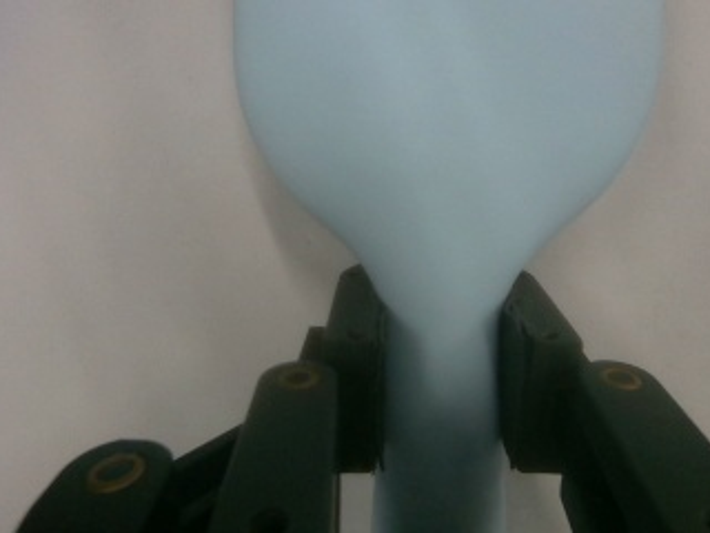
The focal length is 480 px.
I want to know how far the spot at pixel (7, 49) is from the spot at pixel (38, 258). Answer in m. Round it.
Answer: Around 0.05m.
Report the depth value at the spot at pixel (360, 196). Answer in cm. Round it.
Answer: Roughly 7cm.
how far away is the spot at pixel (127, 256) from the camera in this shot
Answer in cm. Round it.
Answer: Its depth is about 12cm.
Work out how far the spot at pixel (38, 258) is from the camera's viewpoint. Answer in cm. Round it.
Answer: Somewhere near 12cm.
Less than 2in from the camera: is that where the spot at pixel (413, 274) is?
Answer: No
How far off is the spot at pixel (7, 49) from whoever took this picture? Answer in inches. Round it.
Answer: Depth: 5in.
